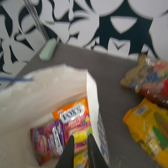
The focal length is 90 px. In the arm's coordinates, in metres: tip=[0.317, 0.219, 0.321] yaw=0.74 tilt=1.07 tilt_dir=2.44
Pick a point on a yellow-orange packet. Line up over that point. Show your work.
Yellow-orange packet: pixel (163, 135)
Going straight down, the gripper lands at: (100, 148)
Gap right in the picture ≈ 0.192 m
Gap up in the picture ≈ 0.025 m
Picture right, in the arm's axes = (cos(yaw), sin(yaw)) = (cos(0.74), sin(0.74)) = (0.738, 0.674)
Picture up, in the arm's axes = (-sin(yaw), cos(yaw)) = (-0.674, 0.738)
Move = gap right * picture right + gap up * picture up = 0.192 * (0.738, 0.674) + 0.025 * (-0.674, 0.738) = (0.125, 0.148) m
New position = tip + move = (0.317, 0.219) + (0.125, 0.148) = (0.442, 0.367) m
Distance to move = sqrt(0.125^2 + 0.148^2) = 0.194 m
Lined up already (within 0.02 m)? 0.194 >= 0.02, so no
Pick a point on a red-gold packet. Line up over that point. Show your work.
Red-gold packet: pixel (163, 83)
Going straight down, the gripper lands at: (100, 148)
Gap right in the picture ≈ 0.254 m
Gap up in the picture ≈ 0.181 m
Picture right, in the arm's axes = (cos(yaw), sin(yaw)) = (cos(0.74), sin(0.74)) = (0.738, 0.674)
Picture up, in the arm's axes = (-sin(yaw), cos(yaw)) = (-0.674, 0.738)
Move = gap right * picture right + gap up * picture up = 0.254 * (0.738, 0.674) + 0.181 * (-0.674, 0.738) = (0.065, 0.305) m
New position = tip + move = (0.317, 0.219) + (0.065, 0.305) = (0.382, 0.524) m
Distance to move = sqrt(0.065^2 + 0.305^2) = 0.312 m
Lined up already (within 0.02 m)? 0.312 >= 0.02, so no
